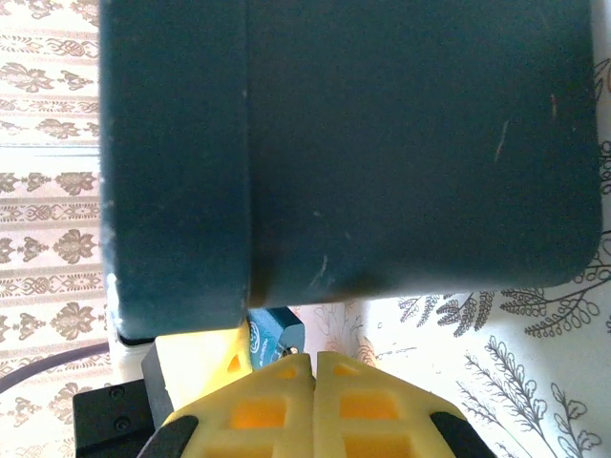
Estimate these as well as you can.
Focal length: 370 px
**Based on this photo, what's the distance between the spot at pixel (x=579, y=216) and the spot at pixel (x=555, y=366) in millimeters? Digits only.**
33

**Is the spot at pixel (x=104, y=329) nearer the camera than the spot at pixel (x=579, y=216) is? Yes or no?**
No.

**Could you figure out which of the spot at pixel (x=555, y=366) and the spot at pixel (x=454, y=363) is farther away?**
spot at pixel (x=454, y=363)

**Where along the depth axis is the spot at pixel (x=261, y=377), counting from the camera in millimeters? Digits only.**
78

